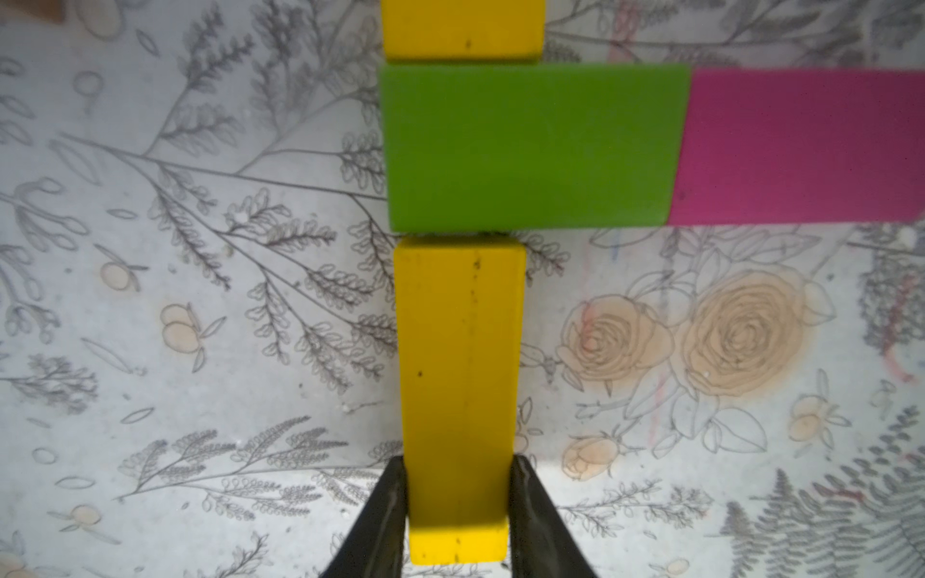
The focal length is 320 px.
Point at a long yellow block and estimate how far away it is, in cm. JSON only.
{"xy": [460, 360], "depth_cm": 7.7}
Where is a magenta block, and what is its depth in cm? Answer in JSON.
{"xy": [801, 147], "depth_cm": 6.9}
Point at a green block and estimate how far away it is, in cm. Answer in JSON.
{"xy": [530, 147], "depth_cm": 6.5}
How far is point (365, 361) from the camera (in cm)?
9.3
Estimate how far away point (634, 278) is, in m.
0.090
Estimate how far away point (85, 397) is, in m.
0.092
